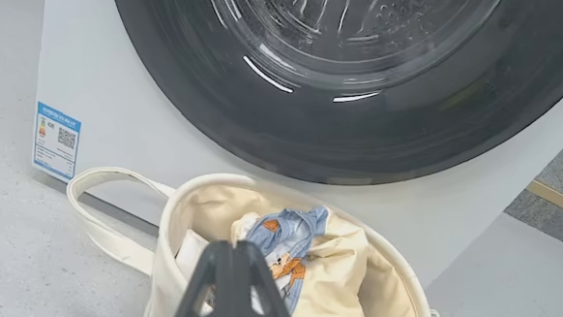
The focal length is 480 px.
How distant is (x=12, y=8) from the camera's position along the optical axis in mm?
1187

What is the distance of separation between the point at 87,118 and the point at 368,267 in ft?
1.411

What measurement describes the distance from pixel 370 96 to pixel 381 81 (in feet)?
0.064

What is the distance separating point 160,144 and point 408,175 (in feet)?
1.076

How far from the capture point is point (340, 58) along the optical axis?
0.549 m

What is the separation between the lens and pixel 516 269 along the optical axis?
1132 mm

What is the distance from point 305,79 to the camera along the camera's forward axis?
55.7 centimetres

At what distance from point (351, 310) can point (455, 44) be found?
298 mm

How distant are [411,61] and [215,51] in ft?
0.696

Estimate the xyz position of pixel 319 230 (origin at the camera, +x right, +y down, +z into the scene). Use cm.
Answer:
(4.3, 8.3, 53.8)

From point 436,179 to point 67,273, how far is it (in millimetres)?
503

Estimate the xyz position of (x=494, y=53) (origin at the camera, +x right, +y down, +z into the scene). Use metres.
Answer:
(0.204, -0.099, 0.479)

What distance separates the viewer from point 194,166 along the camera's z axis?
651mm

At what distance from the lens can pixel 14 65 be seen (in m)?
0.985

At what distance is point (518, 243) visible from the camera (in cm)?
124.1

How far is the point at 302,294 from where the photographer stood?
1.640 feet

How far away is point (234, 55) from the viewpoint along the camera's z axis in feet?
1.794

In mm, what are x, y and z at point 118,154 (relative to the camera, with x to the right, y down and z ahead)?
(-235, -4, 671)
